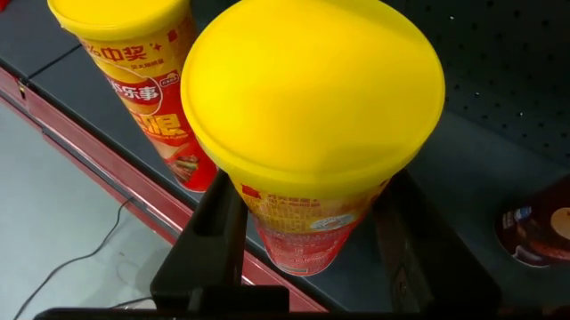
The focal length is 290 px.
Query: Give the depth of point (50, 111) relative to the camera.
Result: about 39.7 centimeters
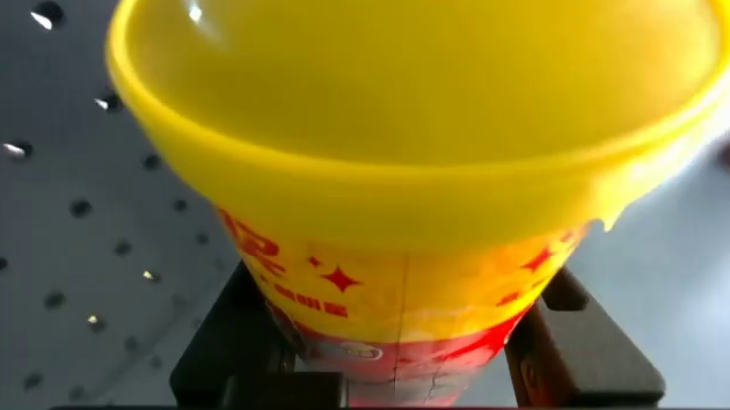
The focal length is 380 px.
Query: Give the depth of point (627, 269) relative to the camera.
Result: about 25.3 centimeters
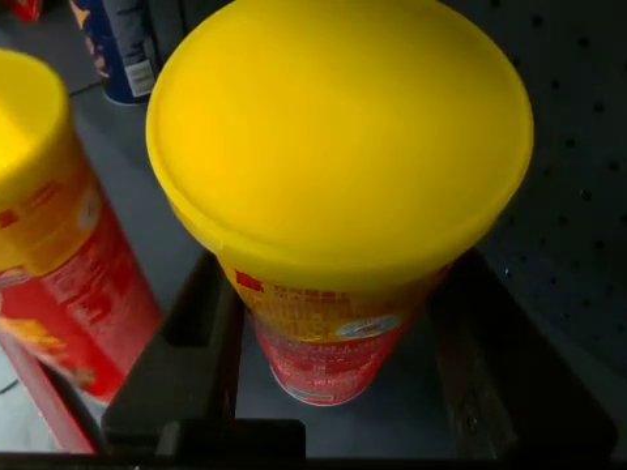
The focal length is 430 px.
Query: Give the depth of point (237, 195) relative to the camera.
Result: about 6.9 centimeters
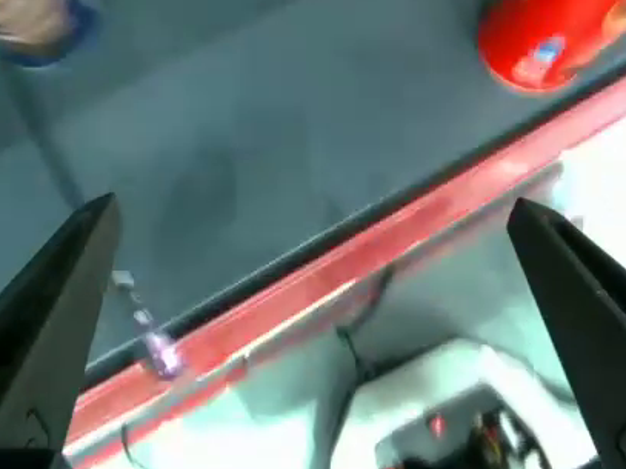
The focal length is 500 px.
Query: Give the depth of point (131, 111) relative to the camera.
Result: about 29.2 centimeters
